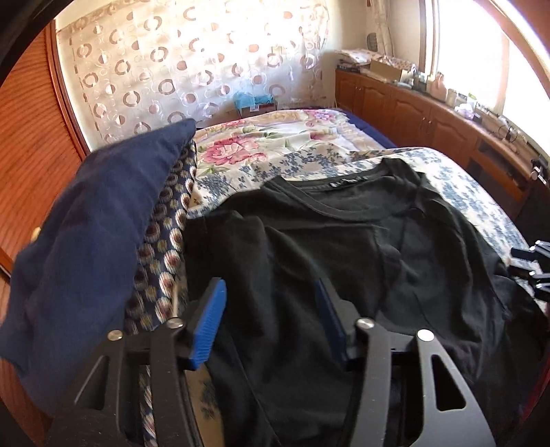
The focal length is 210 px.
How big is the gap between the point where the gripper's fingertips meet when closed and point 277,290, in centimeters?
4.9

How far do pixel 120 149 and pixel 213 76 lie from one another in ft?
6.052

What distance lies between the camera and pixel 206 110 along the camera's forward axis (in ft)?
5.324

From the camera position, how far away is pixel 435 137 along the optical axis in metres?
0.979

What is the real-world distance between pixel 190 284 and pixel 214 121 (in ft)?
6.292

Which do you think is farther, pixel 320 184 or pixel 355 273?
pixel 320 184

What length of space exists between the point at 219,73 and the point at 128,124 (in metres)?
0.932

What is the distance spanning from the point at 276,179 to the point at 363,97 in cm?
185.7

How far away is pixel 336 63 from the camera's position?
1561mm

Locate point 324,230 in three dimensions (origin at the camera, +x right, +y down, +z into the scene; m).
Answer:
(0.055, 0.000, 0.212)

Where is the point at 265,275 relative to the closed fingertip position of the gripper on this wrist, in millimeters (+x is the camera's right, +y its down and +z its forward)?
(-3, 4, 50)

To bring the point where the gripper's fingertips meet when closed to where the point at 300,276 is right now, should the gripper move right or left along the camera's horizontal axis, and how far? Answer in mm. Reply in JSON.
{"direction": "right", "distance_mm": 27}

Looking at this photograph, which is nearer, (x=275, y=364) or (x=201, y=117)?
(x=275, y=364)

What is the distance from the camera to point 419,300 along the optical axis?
15.7 cm

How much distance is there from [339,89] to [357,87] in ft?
0.946

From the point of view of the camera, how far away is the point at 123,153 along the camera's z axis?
11.9 cm

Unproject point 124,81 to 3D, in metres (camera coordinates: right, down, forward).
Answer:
(-1.224, -1.248, 1.111)

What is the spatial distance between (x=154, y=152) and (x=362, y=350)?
0.591 ft

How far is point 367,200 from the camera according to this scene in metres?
0.245

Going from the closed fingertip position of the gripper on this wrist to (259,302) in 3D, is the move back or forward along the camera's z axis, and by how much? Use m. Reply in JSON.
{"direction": "forward", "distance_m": 0.031}

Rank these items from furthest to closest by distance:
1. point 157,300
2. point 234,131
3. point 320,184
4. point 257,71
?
point 257,71
point 234,131
point 320,184
point 157,300

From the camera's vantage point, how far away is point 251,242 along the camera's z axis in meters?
0.190

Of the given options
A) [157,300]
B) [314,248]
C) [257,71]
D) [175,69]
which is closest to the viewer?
[157,300]

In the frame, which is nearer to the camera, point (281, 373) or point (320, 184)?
point (281, 373)

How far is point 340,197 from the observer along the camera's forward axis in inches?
9.79

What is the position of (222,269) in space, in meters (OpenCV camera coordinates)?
(-0.042, 0.034, 0.179)

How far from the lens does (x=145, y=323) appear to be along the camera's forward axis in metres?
0.105
